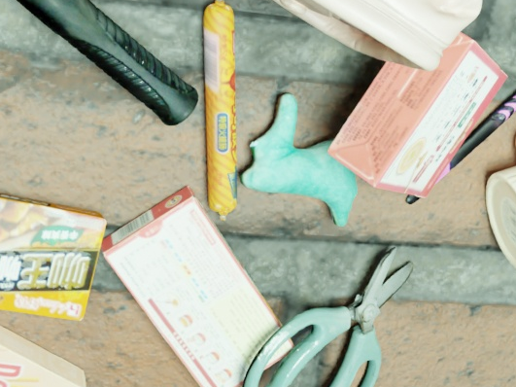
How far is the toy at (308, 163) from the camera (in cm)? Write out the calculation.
Edges: (249, 144), (357, 190)
Physical span ≈ 8.5 cm
Span in the image = √((357 − 249)² + (190 − 144)²) = 117 px
Focal length ≈ 890 px
Distance = focal length × physical span ÷ span in the image = 890 × 8.5 ÷ 117 = 64.7 cm
